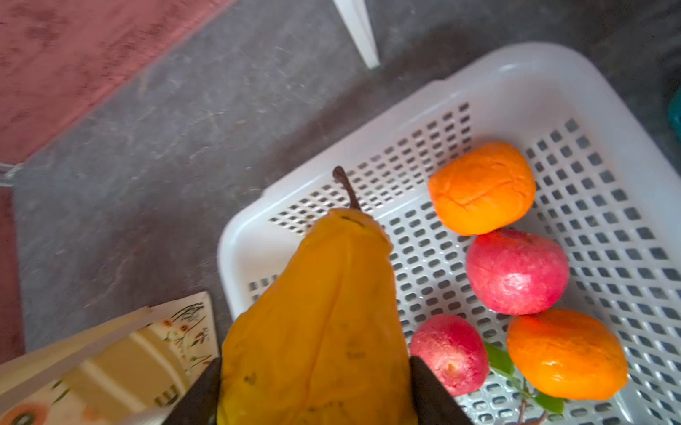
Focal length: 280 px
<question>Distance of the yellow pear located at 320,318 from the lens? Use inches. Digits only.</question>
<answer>3.3</answer>
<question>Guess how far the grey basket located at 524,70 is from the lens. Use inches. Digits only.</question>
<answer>6.6</answer>
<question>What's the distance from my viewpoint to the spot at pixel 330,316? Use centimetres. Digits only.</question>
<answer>8.4</answer>
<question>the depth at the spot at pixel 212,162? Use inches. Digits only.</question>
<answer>14.4</answer>
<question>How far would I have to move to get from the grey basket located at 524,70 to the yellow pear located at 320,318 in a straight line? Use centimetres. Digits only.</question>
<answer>17.0</answer>
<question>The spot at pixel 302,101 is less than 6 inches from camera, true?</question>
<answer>Nope.</answer>
